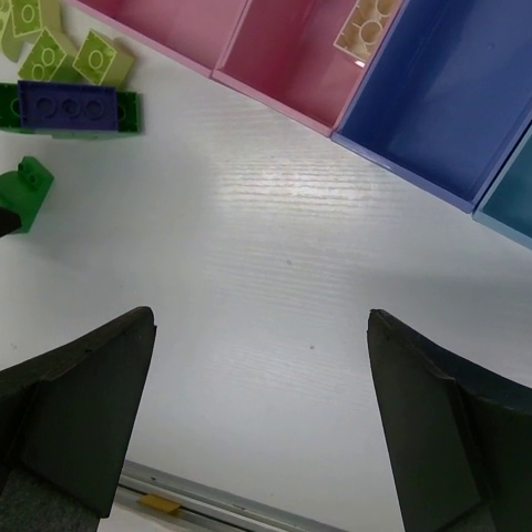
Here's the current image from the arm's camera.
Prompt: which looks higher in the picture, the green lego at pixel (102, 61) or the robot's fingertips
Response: The green lego at pixel (102, 61)

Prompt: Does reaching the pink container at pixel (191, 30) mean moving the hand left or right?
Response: Left

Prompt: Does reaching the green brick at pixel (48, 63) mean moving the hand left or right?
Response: Left

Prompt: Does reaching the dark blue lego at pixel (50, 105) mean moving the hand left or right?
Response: Left

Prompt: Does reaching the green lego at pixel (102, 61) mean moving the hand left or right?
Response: Left

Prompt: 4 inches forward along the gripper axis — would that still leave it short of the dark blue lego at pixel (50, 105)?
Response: Yes

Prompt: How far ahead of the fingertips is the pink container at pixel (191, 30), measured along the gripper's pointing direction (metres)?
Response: 0.244 metres

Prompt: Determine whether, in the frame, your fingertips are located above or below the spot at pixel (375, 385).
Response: Above

